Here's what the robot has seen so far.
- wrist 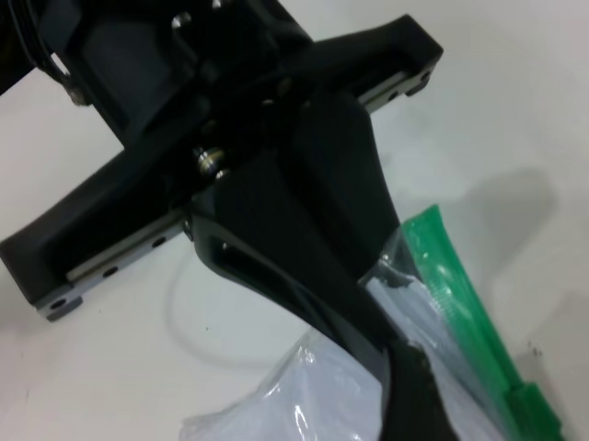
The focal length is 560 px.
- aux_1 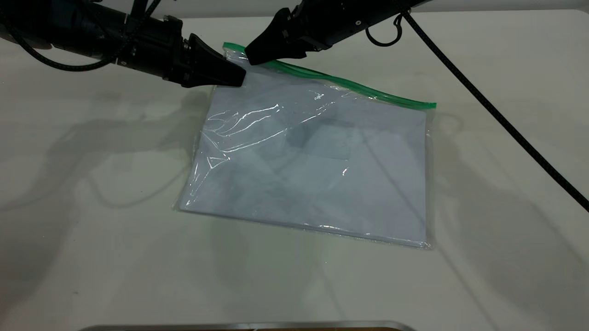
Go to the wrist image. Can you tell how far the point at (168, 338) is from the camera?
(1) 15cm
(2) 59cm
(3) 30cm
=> 3
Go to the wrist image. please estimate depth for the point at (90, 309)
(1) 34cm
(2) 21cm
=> 1
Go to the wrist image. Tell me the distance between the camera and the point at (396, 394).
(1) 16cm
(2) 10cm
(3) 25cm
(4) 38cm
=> 2
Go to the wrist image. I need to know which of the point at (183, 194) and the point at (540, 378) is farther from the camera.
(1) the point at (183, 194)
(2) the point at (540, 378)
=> 2
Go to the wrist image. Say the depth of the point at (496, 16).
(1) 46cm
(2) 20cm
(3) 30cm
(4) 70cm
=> 3
